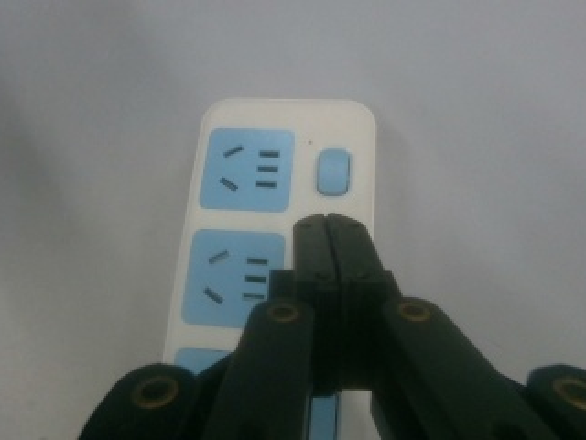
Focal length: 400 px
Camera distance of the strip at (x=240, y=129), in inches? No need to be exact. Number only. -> 6
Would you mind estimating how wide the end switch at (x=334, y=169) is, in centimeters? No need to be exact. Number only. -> 1
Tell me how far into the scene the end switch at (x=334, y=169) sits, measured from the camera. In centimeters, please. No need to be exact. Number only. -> 15
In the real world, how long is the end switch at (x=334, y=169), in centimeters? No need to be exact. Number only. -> 2
